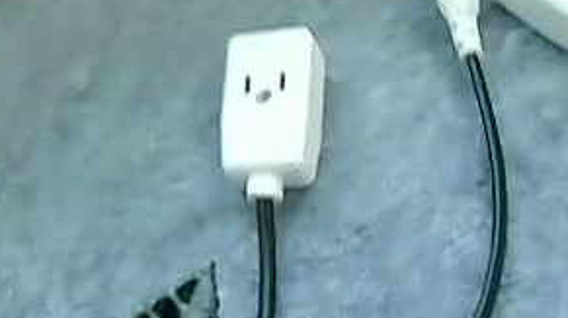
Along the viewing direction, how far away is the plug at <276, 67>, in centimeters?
about 28.2 cm

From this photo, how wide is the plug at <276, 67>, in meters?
about 0.032 m

